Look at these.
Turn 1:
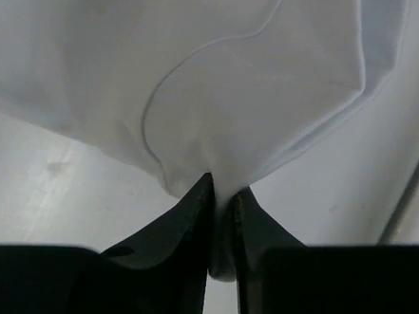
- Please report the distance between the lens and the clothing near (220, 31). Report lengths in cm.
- That's 30.7 cm.
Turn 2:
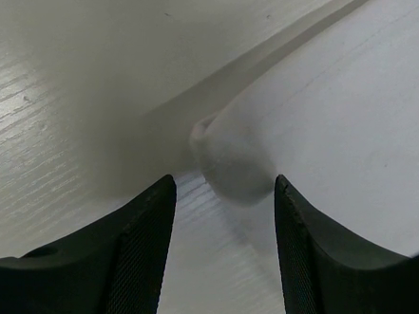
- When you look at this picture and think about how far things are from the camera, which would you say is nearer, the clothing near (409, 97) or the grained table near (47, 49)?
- Should be the grained table.
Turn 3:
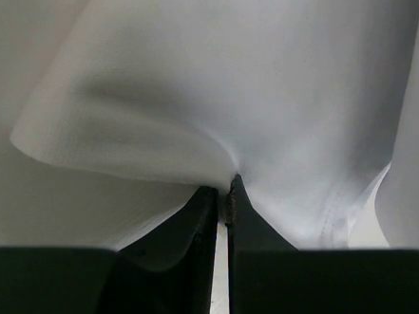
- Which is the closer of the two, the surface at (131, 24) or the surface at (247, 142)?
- Looks like the surface at (131, 24).
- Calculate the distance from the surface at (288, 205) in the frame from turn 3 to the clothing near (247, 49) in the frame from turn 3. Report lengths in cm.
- roughly 7.5 cm
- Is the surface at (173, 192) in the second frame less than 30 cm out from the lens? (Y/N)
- Y.
